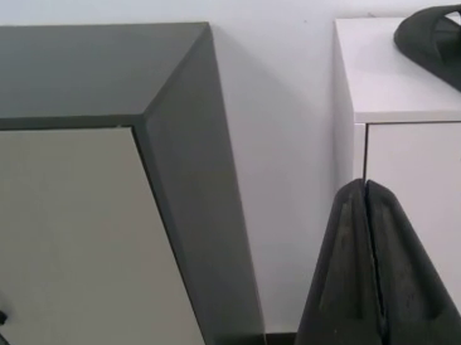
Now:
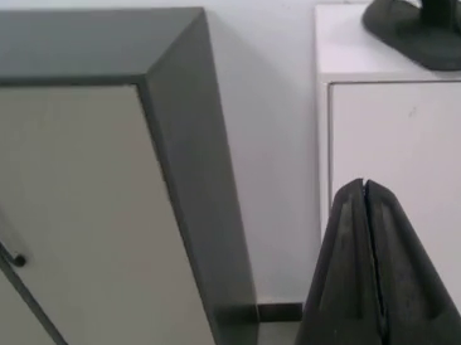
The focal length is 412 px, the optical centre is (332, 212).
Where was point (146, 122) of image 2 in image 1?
[144, 169]
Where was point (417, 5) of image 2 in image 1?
[458, 22]
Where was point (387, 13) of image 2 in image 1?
[430, 36]
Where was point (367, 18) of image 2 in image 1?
[402, 39]
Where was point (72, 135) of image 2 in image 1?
[55, 184]
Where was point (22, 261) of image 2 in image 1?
[2, 317]
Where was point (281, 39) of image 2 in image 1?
[296, 57]
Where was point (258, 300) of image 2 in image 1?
[267, 329]
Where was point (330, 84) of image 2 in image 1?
[367, 125]
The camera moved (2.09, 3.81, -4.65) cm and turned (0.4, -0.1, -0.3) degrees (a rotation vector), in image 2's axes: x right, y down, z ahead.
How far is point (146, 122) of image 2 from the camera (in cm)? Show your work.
Same point in image 1: (144, 169)
Lens distortion: small
Without the rotation = (144, 169) rotated by (-0.4, 0.1, 0.3) degrees = (145, 171)
Disparity in y = 171 − 122 = 49 px
Pixels from centre = 171 − 212 = -41 px
Depth = (focal length × move down − pixels from centre × move ahead) ÷ disparity = (412 × 3.81 − (-41) × (-4.65)) ÷ 49 = (1569.72 − 190.65) ÷ 49 = 1379.07 ÷ 49 = 28.1 cm
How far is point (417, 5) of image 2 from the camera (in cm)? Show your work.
Same point in image 1: (458, 22)
Lens distortion: small
Without the rotation = (458, 22) rotated by (-0.4, 0.1, 0.3) degrees = (459, 26)
Disparity in x = 459 − 417 = 42 px
Pixels from centre = 459 − 332 = 127 px
Depth = (focal length × move right − pixels from centre × move ahead) ÷ disparity = (412 × 2.09 − 127 × (-4.65)) ÷ 42 = (861.08 − (-590.55)) ÷ 42 = 1451.63 ÷ 42 = 34.6 cm
